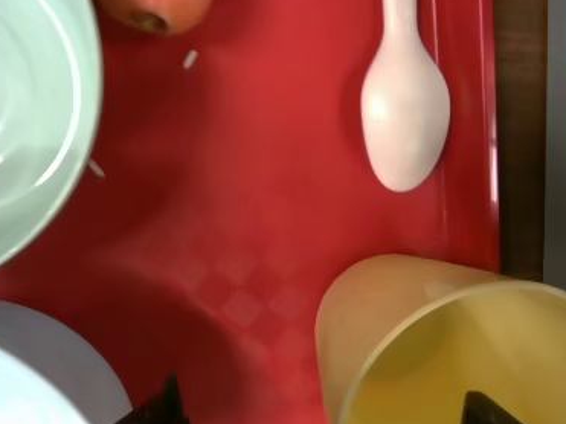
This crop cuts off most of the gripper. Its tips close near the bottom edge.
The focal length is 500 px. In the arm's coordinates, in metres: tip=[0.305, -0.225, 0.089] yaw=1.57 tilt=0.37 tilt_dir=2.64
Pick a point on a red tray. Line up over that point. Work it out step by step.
Red tray: at (186, 261)
Spot straight below the gripper: (275, 297)
Error right in the picture ≈ -0.032 m
Error up in the picture ≈ 0.014 m
Picture right, in the arm's axes = (cos(yaw), sin(yaw)) = (cos(1.57), sin(1.57)) = (0.001, 1.000)
Picture up, in the arm's axes = (-sin(yaw), cos(yaw)) = (-1.000, 0.001)
Move = error right × picture right + error up × picture up = -0.032 × (0.001, 1.000) + 0.014 × (-1.000, 0.001) = (-0.014, -0.032) m
New position = tip + move = (0.305, -0.225) + (-0.014, -0.032) = (0.291, -0.257) m
Distance to move = √((-0.014)² + (-0.032)²) = 0.035 m
Lined up before the move (within 0.02 m)? 0.035 ≥ 0.02, so no
